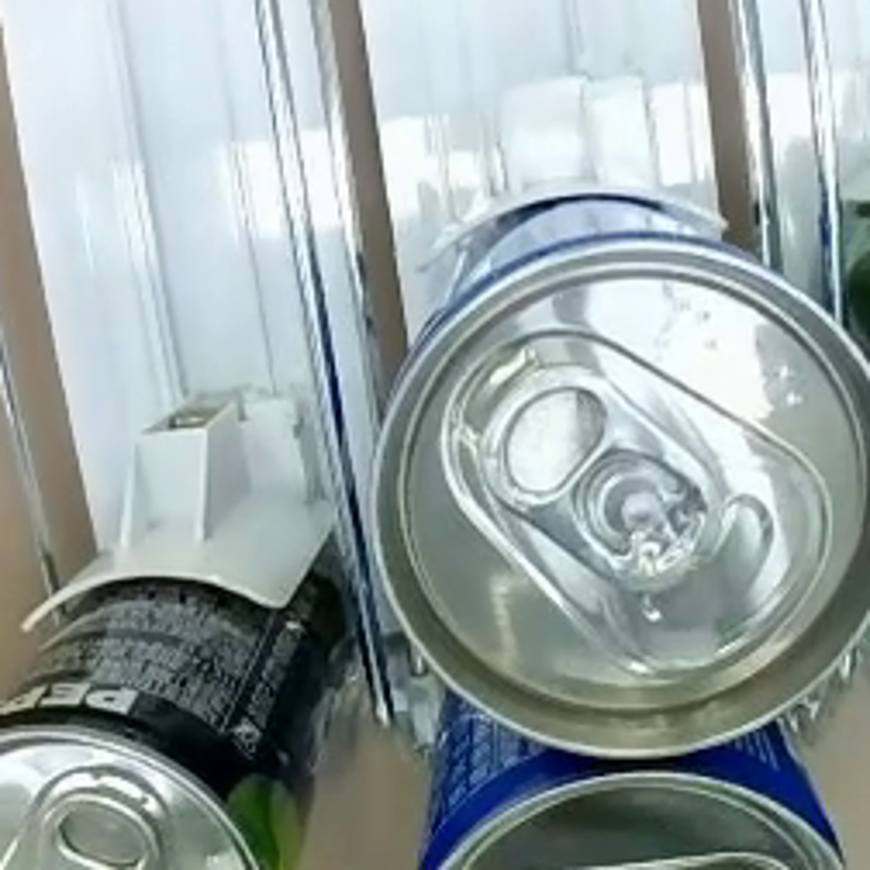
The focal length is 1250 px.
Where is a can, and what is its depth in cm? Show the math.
Location: (640, 471)
Edge pixels: (555, 745), (722, 244)
Size in the image = √((722 − 555)² + (745 − 244)²) = 528 px
Real size ≈ 5.1 cm
Distance from the camera = focal length × real size / size in the image = 1250 × 5.1 / 528 = 12.1 cm
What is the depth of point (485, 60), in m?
0.23
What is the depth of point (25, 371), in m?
0.26
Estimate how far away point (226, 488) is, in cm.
22.7
